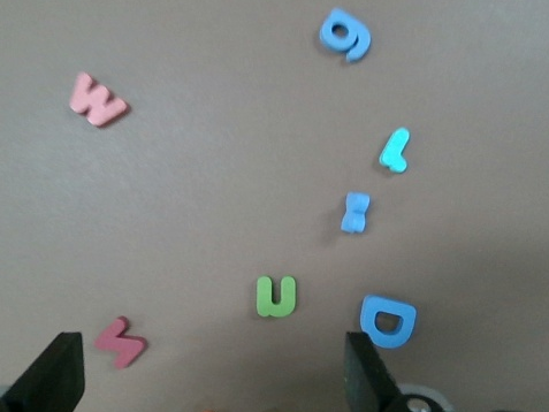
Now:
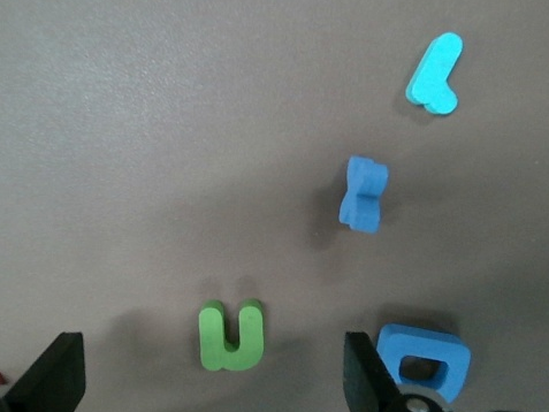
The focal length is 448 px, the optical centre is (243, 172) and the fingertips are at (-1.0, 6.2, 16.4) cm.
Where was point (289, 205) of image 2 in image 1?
[311, 219]
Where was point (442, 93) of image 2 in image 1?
[399, 160]
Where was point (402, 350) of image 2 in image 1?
[376, 308]
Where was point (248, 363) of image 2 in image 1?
[285, 312]
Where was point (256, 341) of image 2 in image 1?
[291, 298]
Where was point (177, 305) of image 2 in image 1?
[244, 276]
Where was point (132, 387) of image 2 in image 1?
[213, 326]
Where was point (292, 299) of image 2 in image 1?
[312, 275]
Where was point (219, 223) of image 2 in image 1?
[270, 228]
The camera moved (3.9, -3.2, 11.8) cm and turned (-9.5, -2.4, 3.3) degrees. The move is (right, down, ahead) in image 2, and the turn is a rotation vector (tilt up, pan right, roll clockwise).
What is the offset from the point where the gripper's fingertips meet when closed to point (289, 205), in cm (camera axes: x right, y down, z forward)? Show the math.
Same point in image 1: (311, 219)
Lens distortion: small
With the camera's turn undone = (311, 219) rotated by (9.5, 2.4, -3.3) degrees = (331, 140)
Shift in y = 140 - 205 = -65 px
Pixels from centre = 140 - 172 = -32 px
Depth = (focal length × move down - pixels from centre × move ahead) / shift = (448 × (-3.2) - (-32) × 11.8) / (-65) = (-1433.6 - (-377.6)) / (-65) = -1056 / (-65) = 16.2 cm
Right of the camera = (x - centre x) × depth / focal length = (289 - 243) × 16.2 / 448 = 1.7 cm
Down from the camera = (y - centre y) × depth / focal length = (205 - 172) × 16.2 / 448 = 1.2 cm
Offset = (right, down, depth) - fingertips = (1.7, 1.2, 16.2) - (-1.0, 6.2, 16.4) = (2.7, -5.0, -0.2) cm
Is that point where the fingertips would close? no
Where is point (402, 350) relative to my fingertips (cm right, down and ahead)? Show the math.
Same point in image 1: (376, 308)
Lens distortion: small
With the camera's turn undone = (376, 308) rotated by (9.5, 2.4, -3.3) degrees = (397, 223)
Shift in y = 223 - 350 = -127 px
Pixels from centre = 223 - 172 = 51 px
Depth = (focal length × move down - pixels from centre × move ahead) / shift = (448 × (-3.2) - 51 × 11.8) / (-127) = (-1433.6 - 601.8) / (-127) = -2035.4 / (-127) = 16.0 cm
Right of the camera = (x - centre x) × depth / focal length = (402 - 243) × 16.0 / 448 = 5.7 cm
Down from the camera = (y - centre y) × depth / focal length = (350 - 172) × 16.0 / 448 = 6.4 cm
Offset = (right, down, depth) - fingertips = (5.7, 6.4, 16.0) - (-1.0, 6.2, 16.4) = (6.7, 0.2, -0.4) cm
Is that point where the fingertips would close? no
